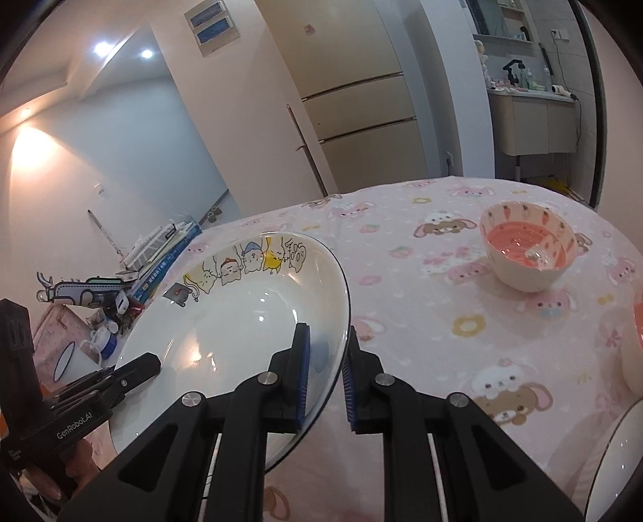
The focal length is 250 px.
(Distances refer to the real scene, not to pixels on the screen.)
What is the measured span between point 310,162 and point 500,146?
1.269 metres

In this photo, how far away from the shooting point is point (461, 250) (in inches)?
11.26

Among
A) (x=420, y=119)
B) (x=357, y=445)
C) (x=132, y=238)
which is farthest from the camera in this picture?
(x=132, y=238)

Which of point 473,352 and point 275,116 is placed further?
point 275,116

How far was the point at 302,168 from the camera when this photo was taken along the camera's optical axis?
5.614ft

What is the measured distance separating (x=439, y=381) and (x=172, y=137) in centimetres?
373.0

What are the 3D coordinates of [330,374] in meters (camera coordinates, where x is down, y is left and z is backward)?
(0.044, -0.004, -0.095)

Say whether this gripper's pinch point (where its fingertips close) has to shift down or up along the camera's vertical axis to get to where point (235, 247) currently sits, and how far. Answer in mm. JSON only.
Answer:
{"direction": "up", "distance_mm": 55}

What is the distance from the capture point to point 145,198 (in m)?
2.220

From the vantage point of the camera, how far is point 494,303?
210mm

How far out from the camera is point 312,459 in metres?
0.165

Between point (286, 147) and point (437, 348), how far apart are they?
1752mm

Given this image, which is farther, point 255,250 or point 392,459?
point 255,250

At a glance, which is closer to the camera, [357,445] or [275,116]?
[357,445]

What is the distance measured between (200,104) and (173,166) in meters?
1.599

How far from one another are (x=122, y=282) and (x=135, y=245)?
0.595 feet

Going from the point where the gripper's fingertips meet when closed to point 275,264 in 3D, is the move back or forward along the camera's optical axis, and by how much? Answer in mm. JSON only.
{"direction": "forward", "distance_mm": 67}

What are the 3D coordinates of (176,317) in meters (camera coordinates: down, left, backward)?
(0.046, 0.134, -0.199)

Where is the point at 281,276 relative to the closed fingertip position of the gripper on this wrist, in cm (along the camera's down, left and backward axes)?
(-3.0, 3.1, -6.3)

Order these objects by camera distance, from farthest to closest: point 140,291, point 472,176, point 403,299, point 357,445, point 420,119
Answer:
point 420,119, point 472,176, point 140,291, point 403,299, point 357,445

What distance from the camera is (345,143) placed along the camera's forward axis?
1152 mm

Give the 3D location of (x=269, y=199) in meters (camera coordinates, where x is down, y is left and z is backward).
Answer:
(-0.565, 0.419, -1.945)

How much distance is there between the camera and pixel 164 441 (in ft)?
0.159

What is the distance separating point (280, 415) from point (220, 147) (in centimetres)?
203.4

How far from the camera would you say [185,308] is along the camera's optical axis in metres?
0.205

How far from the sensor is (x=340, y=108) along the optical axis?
3.376 ft

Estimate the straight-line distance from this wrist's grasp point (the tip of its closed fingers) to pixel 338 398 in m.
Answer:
0.111
